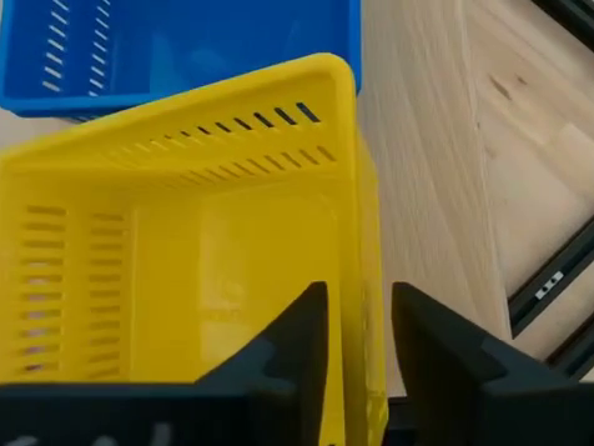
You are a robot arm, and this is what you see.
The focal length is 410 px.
Operator: Robot, how far are your fingertips from the blue basket at (97, 56)? A rough figure will do.
Robot: 20 cm
Operator: Robot, how far are your fingertips from the yellow basket at (170, 214)? A rough figure will do.
Robot: 13 cm
